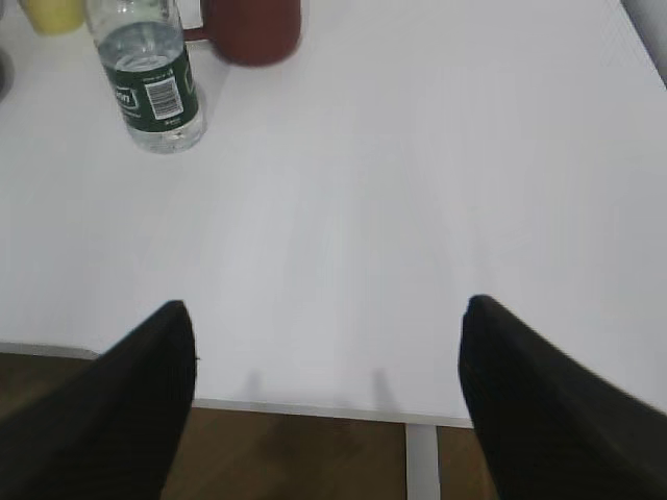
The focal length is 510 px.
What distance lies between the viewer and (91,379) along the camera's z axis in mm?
84

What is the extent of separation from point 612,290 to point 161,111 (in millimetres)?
310

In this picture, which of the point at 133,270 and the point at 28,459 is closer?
the point at 28,459

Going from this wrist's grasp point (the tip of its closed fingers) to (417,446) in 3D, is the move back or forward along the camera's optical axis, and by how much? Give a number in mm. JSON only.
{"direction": "forward", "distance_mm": 140}

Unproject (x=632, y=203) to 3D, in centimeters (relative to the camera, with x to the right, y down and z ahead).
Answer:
(20.4, -1.9, 35.5)

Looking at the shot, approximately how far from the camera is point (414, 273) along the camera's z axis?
319 mm

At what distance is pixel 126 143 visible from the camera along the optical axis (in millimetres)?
382

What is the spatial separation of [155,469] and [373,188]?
0.280 metres

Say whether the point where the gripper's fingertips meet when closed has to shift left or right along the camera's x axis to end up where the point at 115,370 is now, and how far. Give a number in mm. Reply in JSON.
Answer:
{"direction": "left", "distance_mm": 36}

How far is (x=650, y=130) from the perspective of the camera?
0.399m

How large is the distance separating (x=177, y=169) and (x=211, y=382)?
0.163m

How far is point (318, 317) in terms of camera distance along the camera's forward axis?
30.0 cm

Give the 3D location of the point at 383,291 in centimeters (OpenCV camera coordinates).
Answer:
(2.9, 3.7, 31.1)

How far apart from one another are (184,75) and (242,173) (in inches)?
2.94

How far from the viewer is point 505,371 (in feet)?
0.314

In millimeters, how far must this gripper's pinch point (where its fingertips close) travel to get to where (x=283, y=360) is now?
171

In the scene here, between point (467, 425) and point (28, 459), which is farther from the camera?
point (467, 425)

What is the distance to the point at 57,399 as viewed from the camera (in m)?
0.079

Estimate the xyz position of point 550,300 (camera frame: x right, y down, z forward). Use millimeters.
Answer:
(129, 42, 309)

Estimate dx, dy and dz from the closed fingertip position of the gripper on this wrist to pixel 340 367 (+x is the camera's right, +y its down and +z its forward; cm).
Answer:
(0.4, 5.0, 16.1)

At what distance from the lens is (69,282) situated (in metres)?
0.310

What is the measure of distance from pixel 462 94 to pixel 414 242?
15.8 centimetres

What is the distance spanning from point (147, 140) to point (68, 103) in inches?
3.72

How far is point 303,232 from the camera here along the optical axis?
1.101 feet

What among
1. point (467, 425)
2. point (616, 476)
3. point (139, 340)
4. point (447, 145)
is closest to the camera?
point (616, 476)

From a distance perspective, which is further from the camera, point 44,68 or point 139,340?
point 44,68

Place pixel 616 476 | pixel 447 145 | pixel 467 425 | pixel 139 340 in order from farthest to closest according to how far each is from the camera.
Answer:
pixel 447 145, pixel 467 425, pixel 139 340, pixel 616 476
